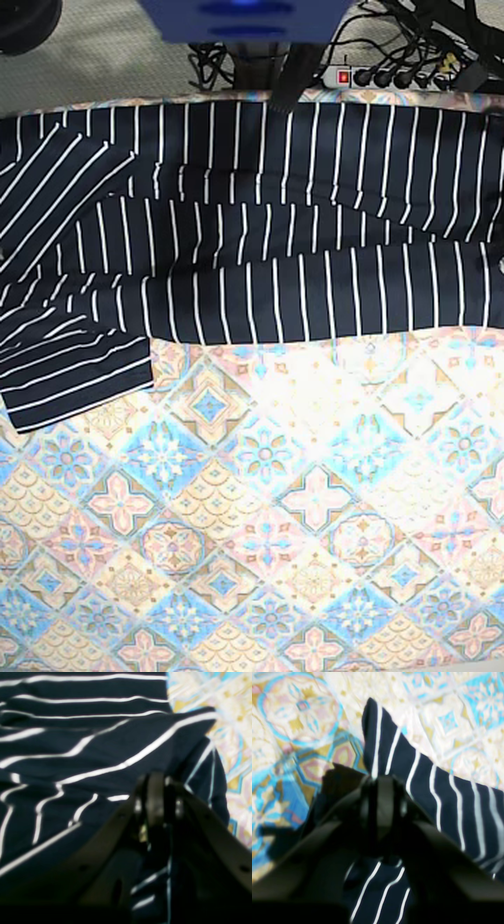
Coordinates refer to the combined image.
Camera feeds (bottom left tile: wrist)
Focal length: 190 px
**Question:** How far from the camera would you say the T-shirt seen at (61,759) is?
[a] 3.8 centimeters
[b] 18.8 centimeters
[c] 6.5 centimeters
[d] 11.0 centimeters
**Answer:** b

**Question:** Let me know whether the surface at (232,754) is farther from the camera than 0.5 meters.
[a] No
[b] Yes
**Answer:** a

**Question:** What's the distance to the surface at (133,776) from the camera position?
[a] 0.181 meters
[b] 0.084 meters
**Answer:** a

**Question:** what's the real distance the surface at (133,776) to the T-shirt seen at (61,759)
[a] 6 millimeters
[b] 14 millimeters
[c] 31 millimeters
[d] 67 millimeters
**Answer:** d

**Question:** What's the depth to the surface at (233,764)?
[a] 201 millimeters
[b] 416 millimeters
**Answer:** a

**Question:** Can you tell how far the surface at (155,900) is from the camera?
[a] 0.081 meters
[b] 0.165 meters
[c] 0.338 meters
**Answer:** b

